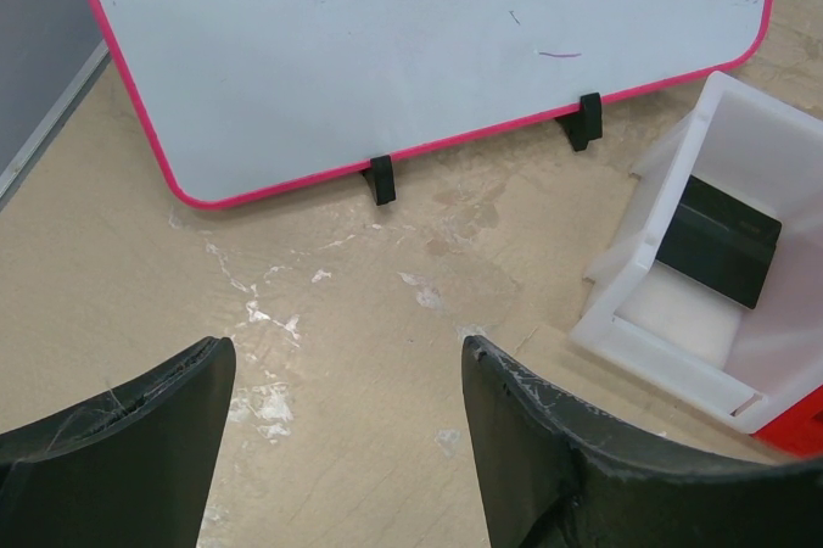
Between the white bin located at column 739, row 359 and the image centre, which has the larger pixel x-coordinate, the object or the centre?
Answer: the object
Panning which way, left or right, would be sensible if you want the white bin located at column 739, row 359 centred in the shot?
Answer: right
